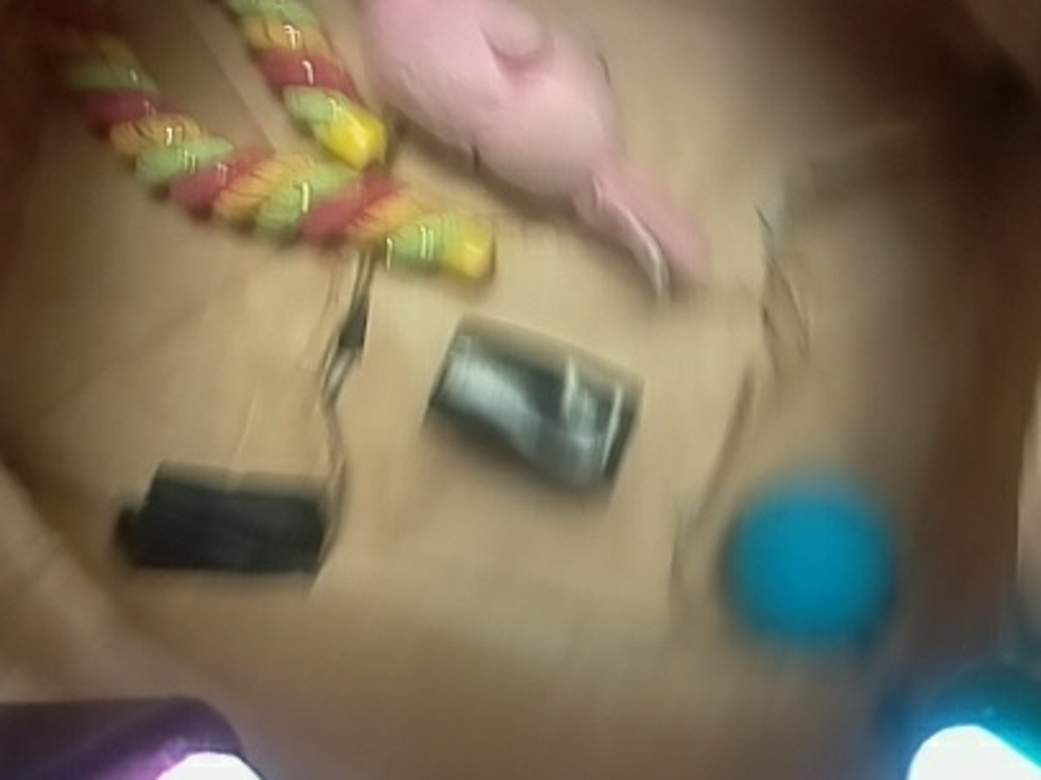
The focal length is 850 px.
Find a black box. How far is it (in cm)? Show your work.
Position in the image: (226, 524)
Opposite edges: (123, 512), (326, 537)
Size in the image = sqrt((326 - 123)^2 + (537 - 512)^2) = 205 px
Actual size: about 5.4 cm
Depth = focal length * actual size / size in the image = 850 * 5.4 / 205 = 22.4 cm
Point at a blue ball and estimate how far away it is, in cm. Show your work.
Position in the image: (816, 558)
Opposite edges: (724, 564), (896, 564)
Size in the image = 896 - 724 = 172 px
Actual size: about 3.9 cm
Depth = focal length * actual size / size in the image = 850 * 3.9 / 172 = 19.3 cm
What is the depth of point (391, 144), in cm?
21.4
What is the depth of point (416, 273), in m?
0.22
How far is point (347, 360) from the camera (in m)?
0.22
